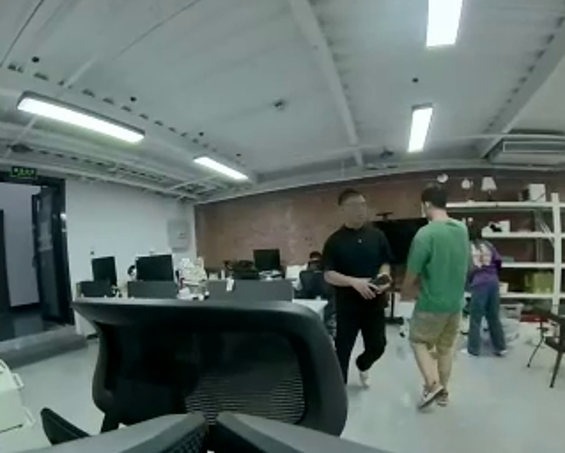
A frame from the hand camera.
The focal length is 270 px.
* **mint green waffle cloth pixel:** Mint green waffle cloth not found
